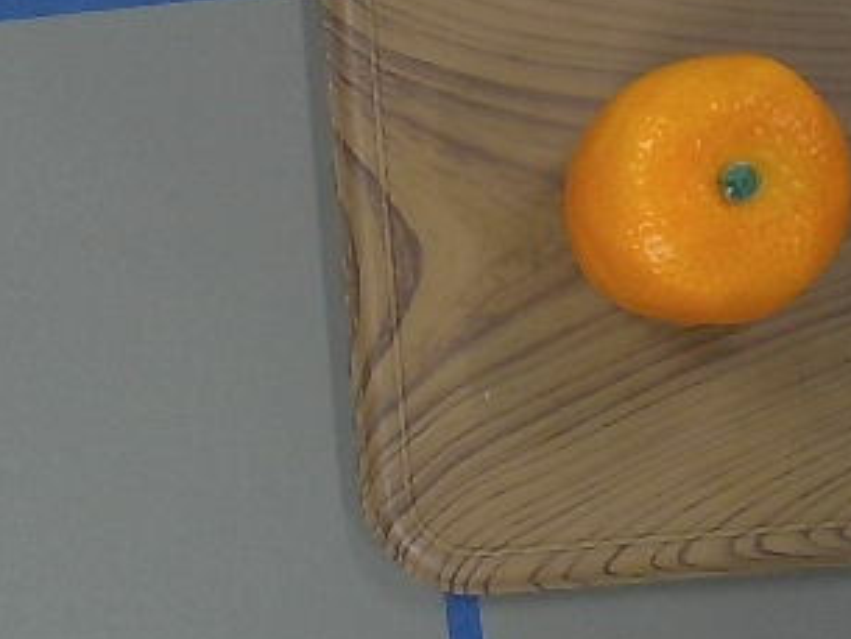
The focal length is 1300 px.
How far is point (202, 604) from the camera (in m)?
0.383
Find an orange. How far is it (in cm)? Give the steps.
Position in the image: (707, 207)
Opposite edges: (701, 55), (715, 323)
Apparent size = √((715 − 701)² + (323 − 55)²) = 268 px
Physical size ≈ 6.8 cm
Depth = focal length × physical size / apparent size = 1300 × 6.8 / 268 = 33.0 cm
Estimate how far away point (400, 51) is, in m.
0.374
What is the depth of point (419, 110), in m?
0.374
